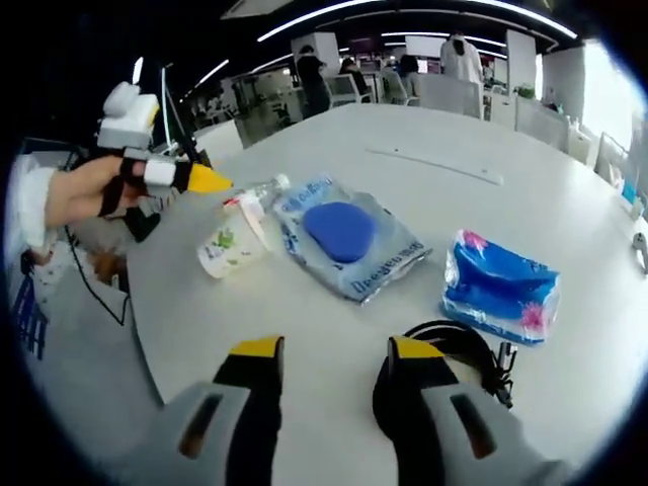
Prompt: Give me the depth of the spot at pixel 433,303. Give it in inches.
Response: 7.3 inches

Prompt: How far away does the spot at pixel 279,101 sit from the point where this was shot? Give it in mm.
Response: 3588 millimetres

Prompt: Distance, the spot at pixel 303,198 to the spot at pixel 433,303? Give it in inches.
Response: 9.2 inches

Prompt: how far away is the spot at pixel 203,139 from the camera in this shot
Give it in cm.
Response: 145.9 centimetres

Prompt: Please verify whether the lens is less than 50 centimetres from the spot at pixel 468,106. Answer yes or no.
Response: no

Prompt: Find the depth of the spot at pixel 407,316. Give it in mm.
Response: 182 millimetres

